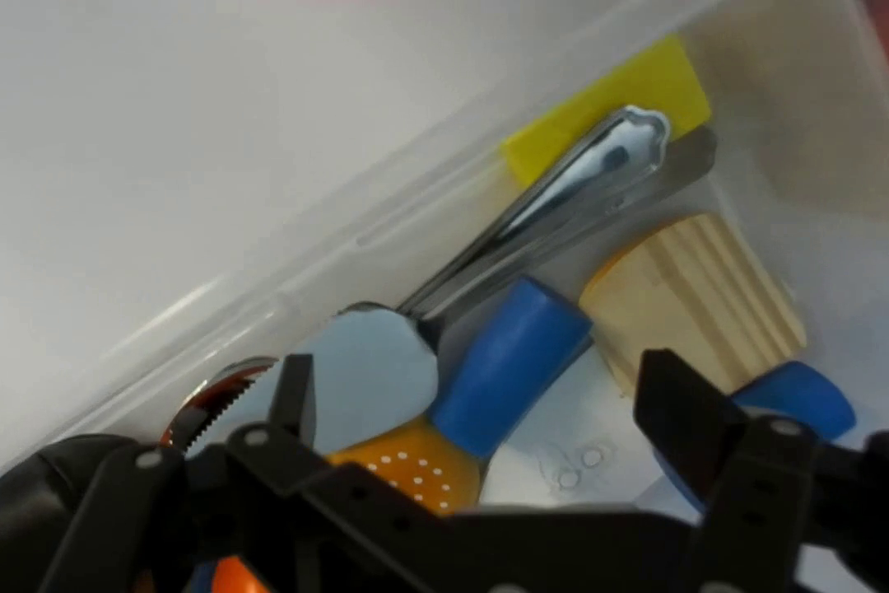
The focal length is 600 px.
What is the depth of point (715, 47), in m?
0.207
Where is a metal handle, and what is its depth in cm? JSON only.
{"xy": [579, 177], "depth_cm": 20.1}
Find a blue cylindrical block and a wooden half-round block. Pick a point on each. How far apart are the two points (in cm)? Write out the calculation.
Blue cylindrical block: pixel (511, 366), depth ≈ 21.4 cm
Wooden half-round block: pixel (696, 296), depth ≈ 22.3 cm
Offset in the image plane ≈ 7.5 cm
Depth offset = 22.3 − 21.4 = 0.9 cm
Straight-line distance = √(offset in the image plane² + depth offset²) = √(7.5² + 0.9²) = 7.6 cm
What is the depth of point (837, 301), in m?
0.237
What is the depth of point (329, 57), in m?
0.204
